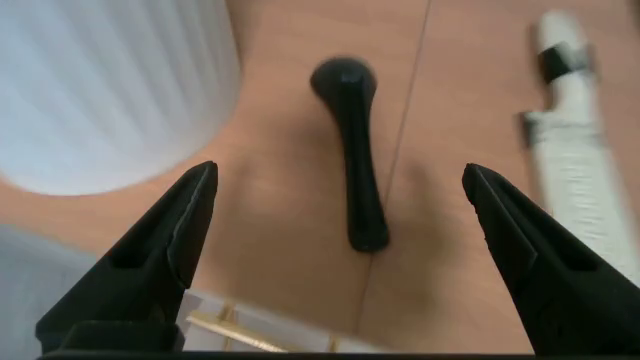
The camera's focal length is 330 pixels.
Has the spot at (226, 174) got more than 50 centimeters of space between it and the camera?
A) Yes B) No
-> B
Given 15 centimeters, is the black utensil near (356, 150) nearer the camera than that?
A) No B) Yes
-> A
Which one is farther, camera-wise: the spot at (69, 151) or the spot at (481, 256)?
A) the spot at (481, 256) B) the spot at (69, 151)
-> A
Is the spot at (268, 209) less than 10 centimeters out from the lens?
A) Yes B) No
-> B
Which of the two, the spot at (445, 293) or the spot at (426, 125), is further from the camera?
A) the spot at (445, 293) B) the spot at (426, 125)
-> B
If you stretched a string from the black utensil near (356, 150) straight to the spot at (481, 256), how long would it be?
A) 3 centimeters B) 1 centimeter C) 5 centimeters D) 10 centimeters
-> D
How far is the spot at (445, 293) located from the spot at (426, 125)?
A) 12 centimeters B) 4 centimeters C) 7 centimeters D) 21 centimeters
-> A
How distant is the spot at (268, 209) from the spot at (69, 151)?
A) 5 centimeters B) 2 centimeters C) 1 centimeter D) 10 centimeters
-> D
